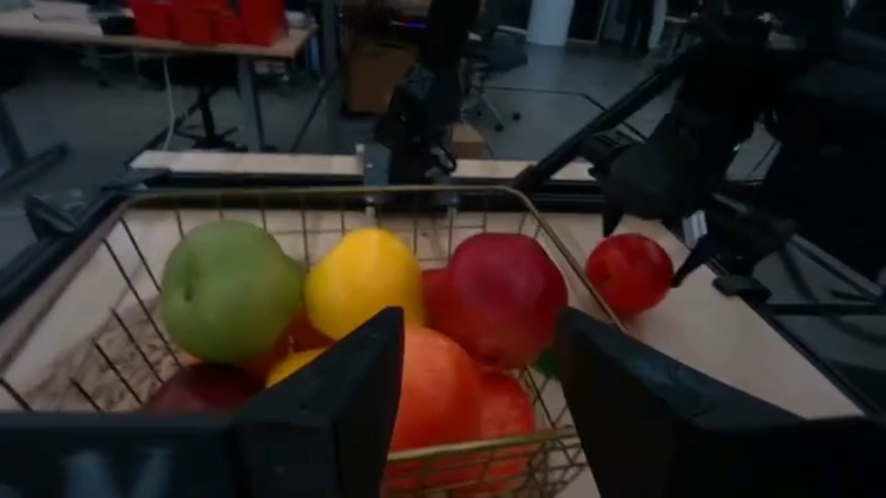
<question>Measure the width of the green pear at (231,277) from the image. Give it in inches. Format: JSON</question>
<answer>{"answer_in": 3.0}</answer>
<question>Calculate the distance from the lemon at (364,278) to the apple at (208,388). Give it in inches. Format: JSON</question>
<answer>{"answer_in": 4.1}</answer>
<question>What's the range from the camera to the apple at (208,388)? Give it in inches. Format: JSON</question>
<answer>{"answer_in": 9.6}</answer>
